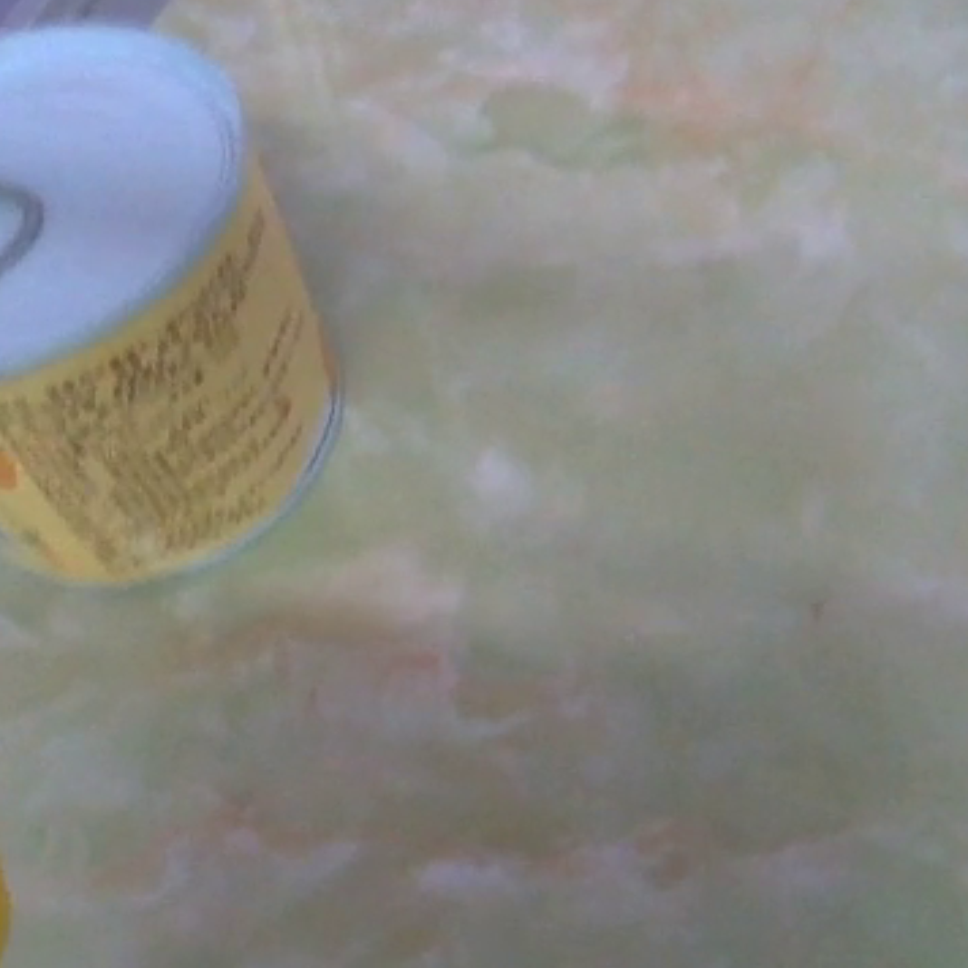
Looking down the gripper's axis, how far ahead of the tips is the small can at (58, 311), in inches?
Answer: In the gripper's forward direction, the gap from the tips to the small can at (58, 311) measures 2.7 in.
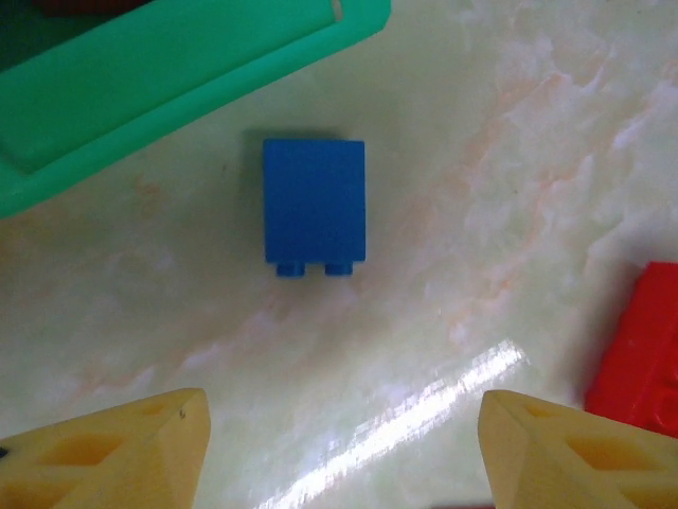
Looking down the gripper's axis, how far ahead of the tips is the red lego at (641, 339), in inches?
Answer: In the gripper's forward direction, the gap from the tips to the red lego at (641, 339) measures 1.8 in.
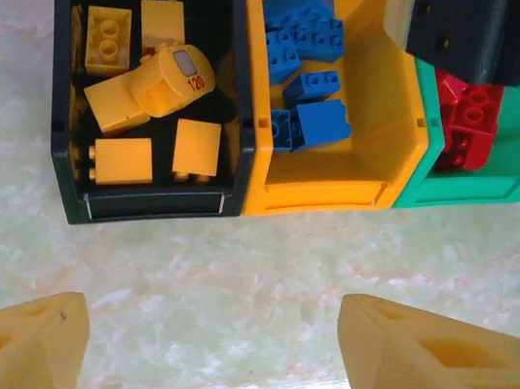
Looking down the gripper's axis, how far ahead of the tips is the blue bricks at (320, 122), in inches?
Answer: In the gripper's forward direction, the gap from the tips to the blue bricks at (320, 122) measures 8.2 in.
